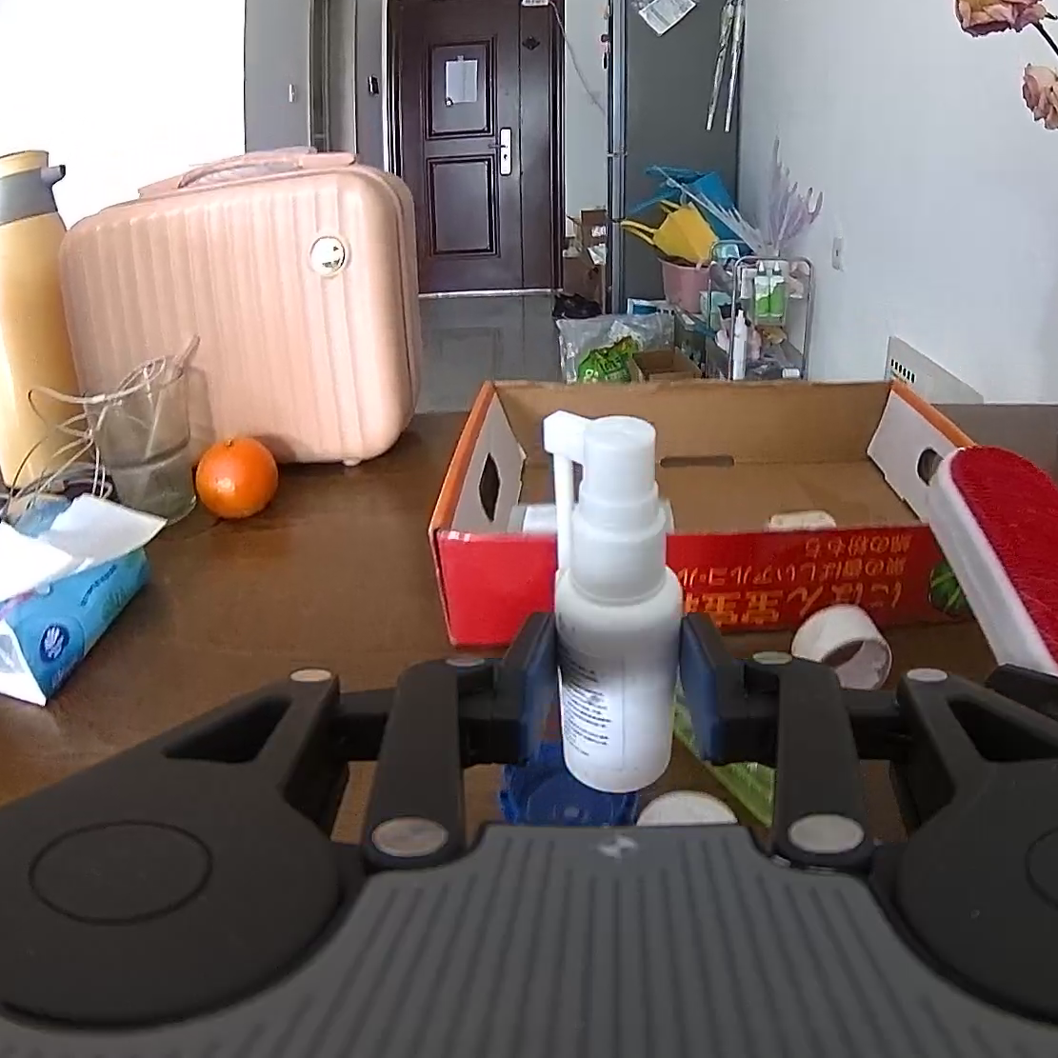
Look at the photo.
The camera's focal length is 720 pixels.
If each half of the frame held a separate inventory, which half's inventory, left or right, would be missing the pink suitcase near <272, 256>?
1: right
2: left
1
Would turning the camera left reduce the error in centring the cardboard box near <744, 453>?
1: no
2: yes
1
